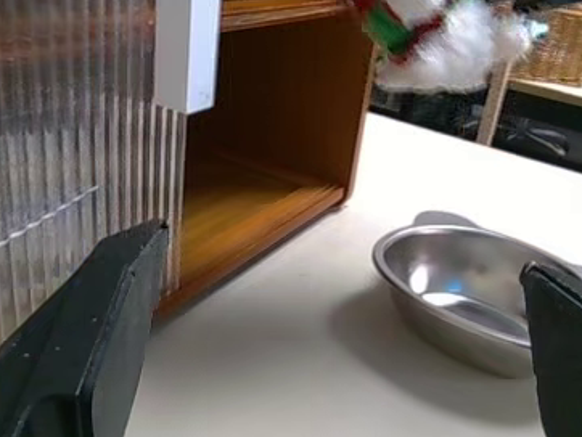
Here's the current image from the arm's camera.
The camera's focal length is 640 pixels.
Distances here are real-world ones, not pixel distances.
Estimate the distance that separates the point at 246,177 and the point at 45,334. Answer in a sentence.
The vector from the point at 246,177 to the point at 45,334 has a length of 432 millimetres.
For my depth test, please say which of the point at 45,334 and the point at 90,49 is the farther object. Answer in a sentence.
In this photo, of the point at 45,334 and the point at 90,49, the more distant one is the point at 90,49.
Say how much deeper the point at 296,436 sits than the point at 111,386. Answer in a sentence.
Behind the point at 111,386, at a greater camera distance, sits the point at 296,436, by 217 millimetres.
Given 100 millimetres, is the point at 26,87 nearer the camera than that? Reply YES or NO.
NO
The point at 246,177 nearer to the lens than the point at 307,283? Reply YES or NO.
NO
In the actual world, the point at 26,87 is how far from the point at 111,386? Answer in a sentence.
Between the point at 26,87 and the point at 111,386, the distance is 182 millimetres.
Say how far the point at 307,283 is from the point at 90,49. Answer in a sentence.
From the point at 307,283 to the point at 90,49 it is 215 millimetres.
